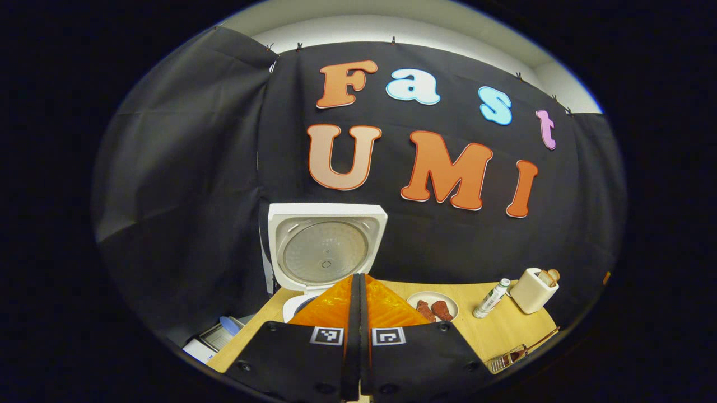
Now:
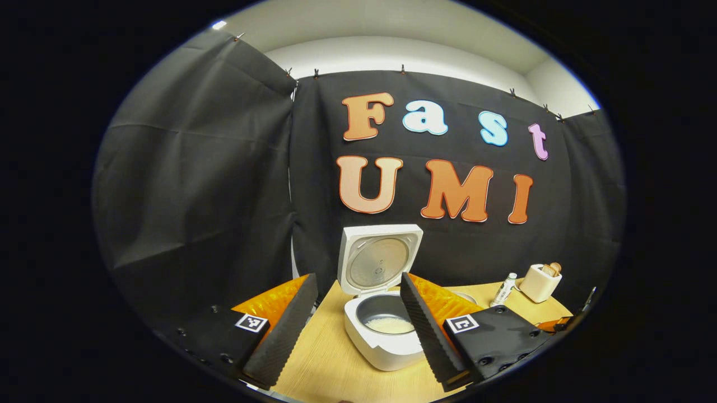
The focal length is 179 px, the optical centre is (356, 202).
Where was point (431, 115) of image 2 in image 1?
[421, 84]
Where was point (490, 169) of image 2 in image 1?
[490, 149]
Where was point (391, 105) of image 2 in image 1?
[374, 72]
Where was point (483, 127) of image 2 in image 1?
[483, 102]
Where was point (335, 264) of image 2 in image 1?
hidden
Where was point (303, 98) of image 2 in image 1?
[281, 71]
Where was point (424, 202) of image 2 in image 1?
[406, 181]
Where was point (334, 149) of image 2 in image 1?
[307, 119]
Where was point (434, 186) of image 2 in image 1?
[419, 161]
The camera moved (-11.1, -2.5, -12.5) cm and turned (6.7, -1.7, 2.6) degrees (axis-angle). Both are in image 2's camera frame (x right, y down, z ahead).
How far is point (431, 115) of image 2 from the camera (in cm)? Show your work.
Same point in image 1: (421, 84)
Lens distortion: too large to triangulate
Depth ≈ 78.0 cm
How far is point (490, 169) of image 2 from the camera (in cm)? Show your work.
Same point in image 1: (490, 149)
Lens distortion: too large to triangulate
Depth ≈ 71.3 cm
